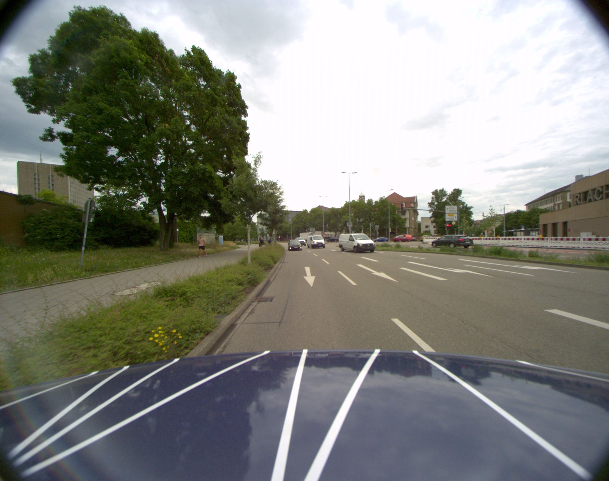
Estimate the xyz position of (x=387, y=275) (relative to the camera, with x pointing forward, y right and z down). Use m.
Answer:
(8.99, 3.43, 1.39)

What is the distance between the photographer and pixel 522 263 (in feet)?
33.9

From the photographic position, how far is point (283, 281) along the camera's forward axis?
863 cm

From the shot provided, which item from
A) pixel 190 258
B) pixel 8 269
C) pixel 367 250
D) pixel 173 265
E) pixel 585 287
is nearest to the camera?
pixel 585 287

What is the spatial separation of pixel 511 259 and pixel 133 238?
110ft

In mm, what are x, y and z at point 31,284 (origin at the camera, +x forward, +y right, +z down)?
(6696, -8598, 1290)

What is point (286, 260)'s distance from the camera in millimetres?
16692

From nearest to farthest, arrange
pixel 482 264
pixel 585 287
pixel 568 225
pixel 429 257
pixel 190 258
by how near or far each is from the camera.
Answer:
pixel 585 287 < pixel 482 264 < pixel 429 257 < pixel 190 258 < pixel 568 225

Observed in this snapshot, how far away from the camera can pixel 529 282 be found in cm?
695

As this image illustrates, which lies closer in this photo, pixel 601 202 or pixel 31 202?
pixel 31 202

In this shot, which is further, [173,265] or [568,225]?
[568,225]

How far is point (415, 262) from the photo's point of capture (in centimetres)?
1260

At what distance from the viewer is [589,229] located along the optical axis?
23626 mm

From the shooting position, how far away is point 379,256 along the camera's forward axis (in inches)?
657

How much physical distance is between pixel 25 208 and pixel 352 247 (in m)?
27.1

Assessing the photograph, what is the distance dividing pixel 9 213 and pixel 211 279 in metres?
21.4

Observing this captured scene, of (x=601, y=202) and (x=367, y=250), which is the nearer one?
(x=367, y=250)

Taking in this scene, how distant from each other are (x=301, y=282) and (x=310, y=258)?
361 inches

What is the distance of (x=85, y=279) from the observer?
25.7 ft

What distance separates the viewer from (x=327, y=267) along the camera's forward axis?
12153mm

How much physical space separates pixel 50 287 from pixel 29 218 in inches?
700

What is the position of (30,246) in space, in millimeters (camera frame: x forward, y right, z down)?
(17093, -22011, 281)

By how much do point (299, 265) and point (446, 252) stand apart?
464 inches
